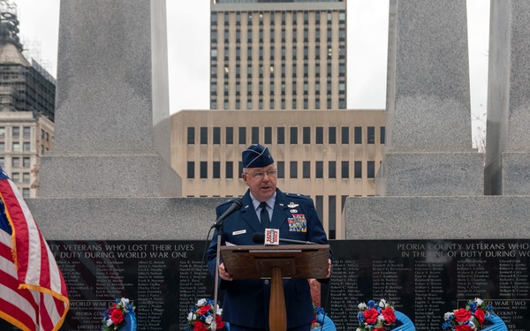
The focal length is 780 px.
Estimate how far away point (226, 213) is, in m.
5.93
